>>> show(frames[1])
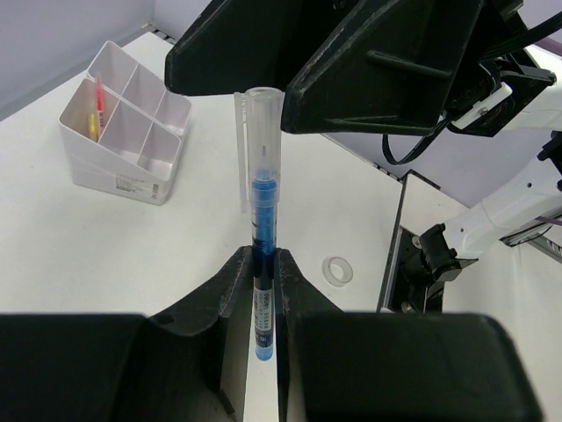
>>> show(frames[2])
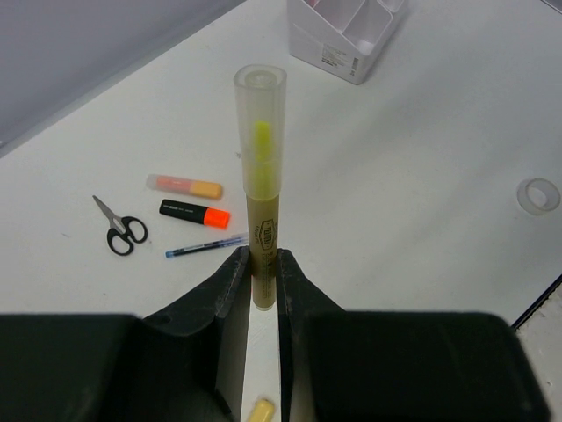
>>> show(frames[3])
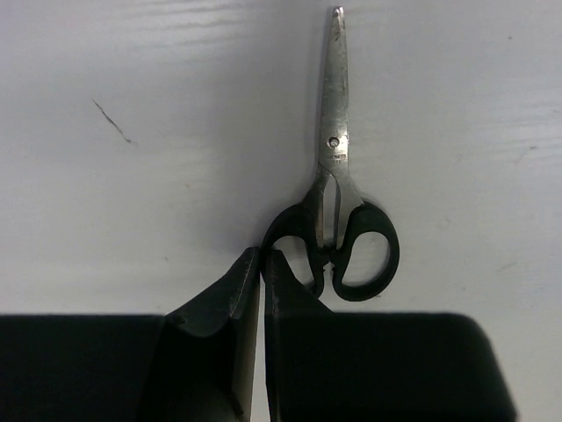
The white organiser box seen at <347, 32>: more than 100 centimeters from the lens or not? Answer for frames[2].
No.
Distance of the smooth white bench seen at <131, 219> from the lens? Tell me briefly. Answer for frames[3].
Maybe 14 centimeters.
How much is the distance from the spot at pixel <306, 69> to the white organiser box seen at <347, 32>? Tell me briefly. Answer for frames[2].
About 9 centimeters, straight-line.
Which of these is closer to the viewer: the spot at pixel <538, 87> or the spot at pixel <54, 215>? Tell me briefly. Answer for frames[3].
The nearer one is the spot at pixel <538, 87>.
